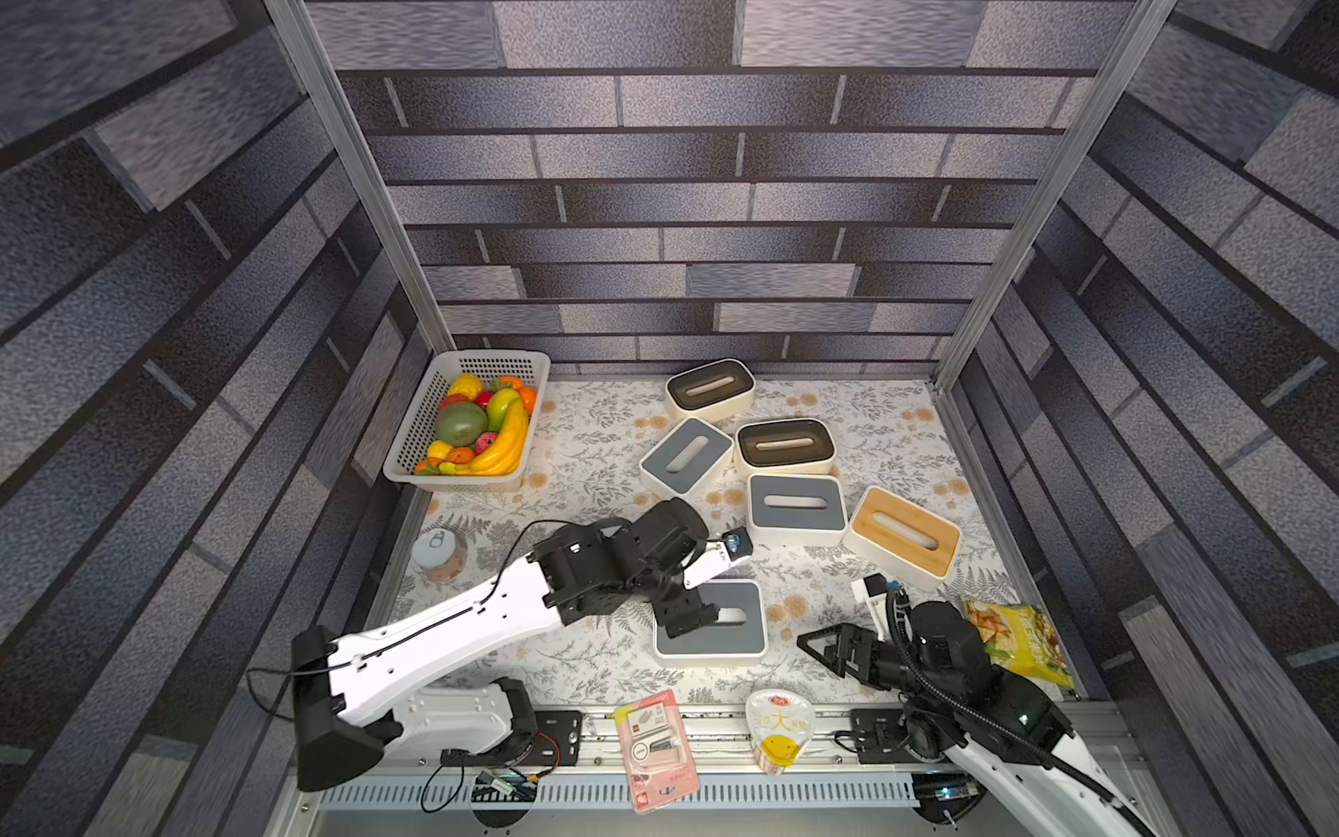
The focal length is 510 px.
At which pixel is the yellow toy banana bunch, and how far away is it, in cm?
(501, 458), 97.6 cm
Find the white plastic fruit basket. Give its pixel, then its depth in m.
(468, 422), 1.041 m
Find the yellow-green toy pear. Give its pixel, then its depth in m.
(499, 400), 1.076 m
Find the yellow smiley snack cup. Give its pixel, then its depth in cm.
(780, 722), 68.9 cm
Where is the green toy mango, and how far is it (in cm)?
(461, 423), 103.0 cm
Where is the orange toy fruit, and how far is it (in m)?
(528, 395), 1.112 m
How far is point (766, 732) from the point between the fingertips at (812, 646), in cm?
13.4
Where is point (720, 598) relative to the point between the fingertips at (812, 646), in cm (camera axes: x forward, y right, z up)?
8.4, -12.8, 4.3
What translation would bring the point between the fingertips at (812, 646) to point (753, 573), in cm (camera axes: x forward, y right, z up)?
17.8, -5.9, 5.6
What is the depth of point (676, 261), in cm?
104.0
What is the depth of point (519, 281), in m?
1.074
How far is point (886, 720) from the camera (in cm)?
76.3
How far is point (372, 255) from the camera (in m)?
0.928
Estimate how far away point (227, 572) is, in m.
0.625
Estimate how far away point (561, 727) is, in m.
0.761
